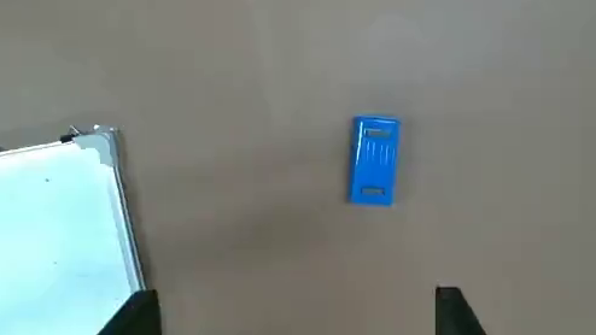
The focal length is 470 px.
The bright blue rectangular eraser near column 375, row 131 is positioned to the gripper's right.
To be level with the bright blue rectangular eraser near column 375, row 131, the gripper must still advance 41 cm.
